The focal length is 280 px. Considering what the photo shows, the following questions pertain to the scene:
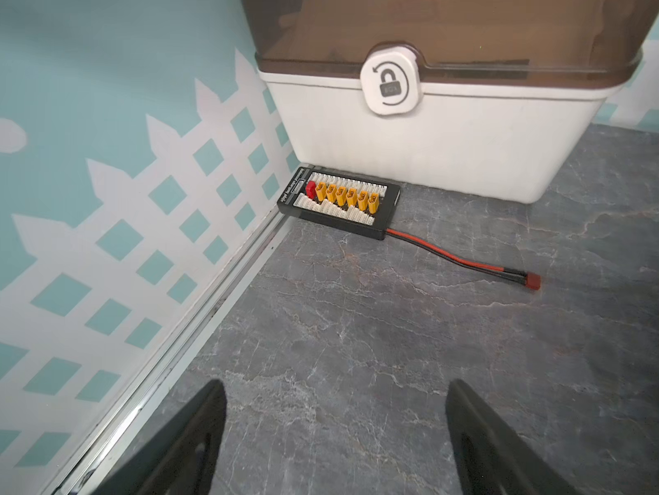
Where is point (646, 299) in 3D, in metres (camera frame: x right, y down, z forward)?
(0.271, 0.041, 0.235)

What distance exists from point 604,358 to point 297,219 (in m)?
0.311

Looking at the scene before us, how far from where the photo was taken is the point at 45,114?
19.6 centimetres

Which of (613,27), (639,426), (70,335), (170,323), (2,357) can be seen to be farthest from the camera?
(170,323)

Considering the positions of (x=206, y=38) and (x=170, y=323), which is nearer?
(x=206, y=38)

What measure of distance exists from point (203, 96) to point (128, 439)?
0.313 meters

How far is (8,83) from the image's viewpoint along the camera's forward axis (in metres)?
0.178

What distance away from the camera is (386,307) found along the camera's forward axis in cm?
27.1

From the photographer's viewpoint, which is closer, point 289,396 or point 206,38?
point 289,396

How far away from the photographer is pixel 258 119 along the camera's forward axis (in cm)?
34.7

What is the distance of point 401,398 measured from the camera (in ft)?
0.752

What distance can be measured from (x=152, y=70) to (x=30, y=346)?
0.244m

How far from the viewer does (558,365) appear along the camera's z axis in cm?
22.2

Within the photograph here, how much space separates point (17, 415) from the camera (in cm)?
24.5

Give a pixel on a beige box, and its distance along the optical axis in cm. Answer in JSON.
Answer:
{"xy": [424, 141], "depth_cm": 28.1}

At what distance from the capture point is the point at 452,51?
0.210m

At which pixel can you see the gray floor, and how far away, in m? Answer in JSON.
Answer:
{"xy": [361, 321], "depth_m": 0.268}

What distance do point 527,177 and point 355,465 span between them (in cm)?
28.4

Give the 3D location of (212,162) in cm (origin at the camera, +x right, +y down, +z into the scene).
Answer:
(-13.4, -9.1, 31.7)
